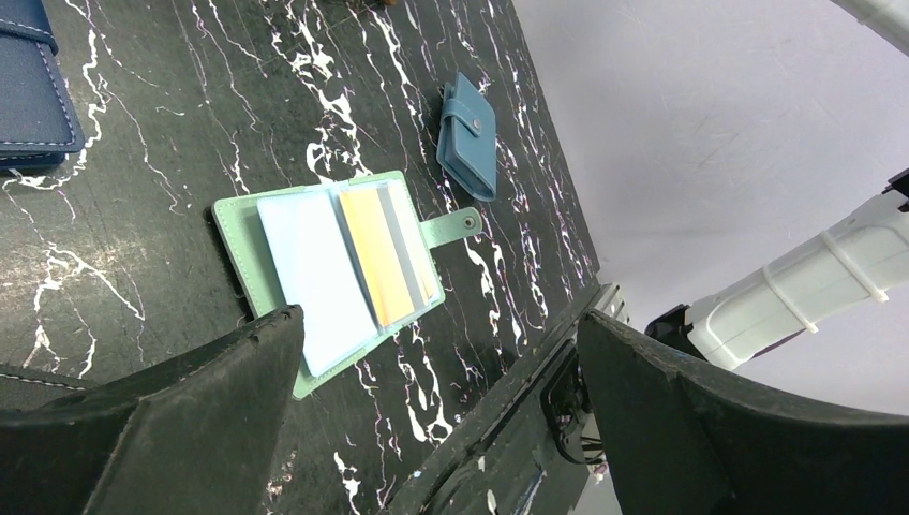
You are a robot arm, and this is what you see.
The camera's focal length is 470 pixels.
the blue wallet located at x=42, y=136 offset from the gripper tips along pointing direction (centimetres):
5
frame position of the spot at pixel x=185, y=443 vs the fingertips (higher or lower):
lower
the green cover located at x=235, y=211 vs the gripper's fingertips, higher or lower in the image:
higher
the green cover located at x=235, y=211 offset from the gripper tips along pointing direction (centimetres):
8
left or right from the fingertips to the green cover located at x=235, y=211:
left
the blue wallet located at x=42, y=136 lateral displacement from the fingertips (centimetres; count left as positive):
14
